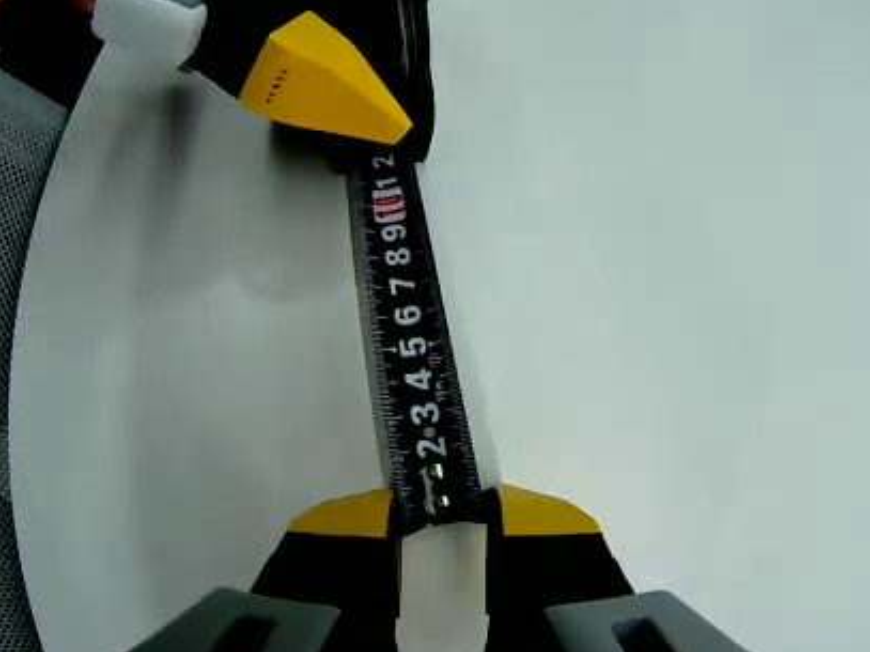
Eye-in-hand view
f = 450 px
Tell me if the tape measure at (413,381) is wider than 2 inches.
No
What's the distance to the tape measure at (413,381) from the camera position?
Approx. 4.5 inches
